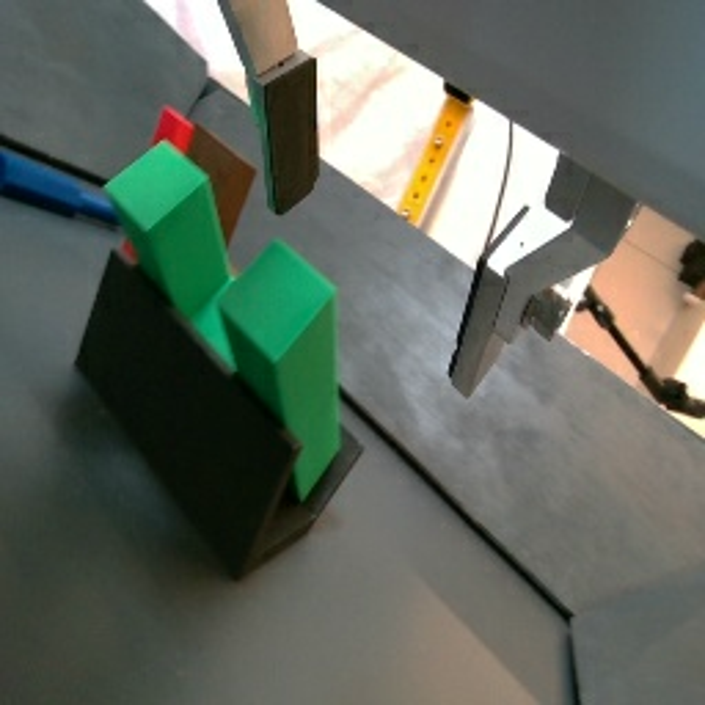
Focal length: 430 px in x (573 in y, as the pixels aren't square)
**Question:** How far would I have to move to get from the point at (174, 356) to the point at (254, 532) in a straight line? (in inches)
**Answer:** Approximately 2.6 in

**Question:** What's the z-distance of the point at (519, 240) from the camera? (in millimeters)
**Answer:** Approximately 100 mm

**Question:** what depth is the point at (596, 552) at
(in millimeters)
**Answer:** Approximately 347 mm

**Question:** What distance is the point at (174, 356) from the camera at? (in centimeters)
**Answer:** Approximately 18.3 cm

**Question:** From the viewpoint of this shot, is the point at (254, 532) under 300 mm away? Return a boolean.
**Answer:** True

